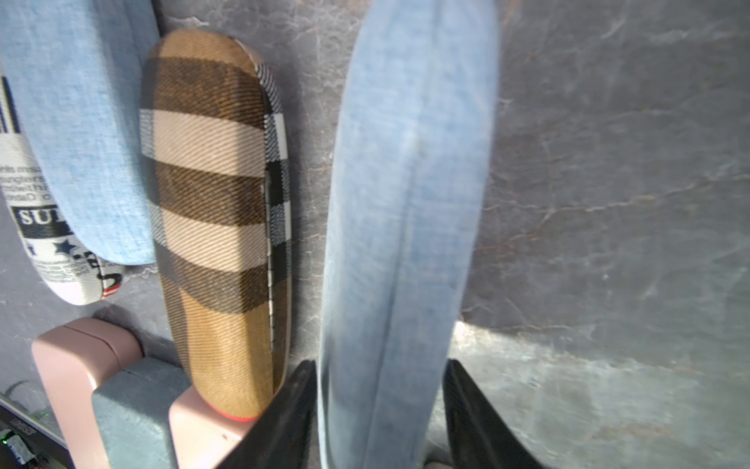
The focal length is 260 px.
[INFO] the tan-and-black plaid oval case range from camera: 9 cm.
[INFO] the tan-and-black plaid oval case actual length: 15 cm.
[INFO] the tan-and-black plaid oval case grasp width: 5 cm.
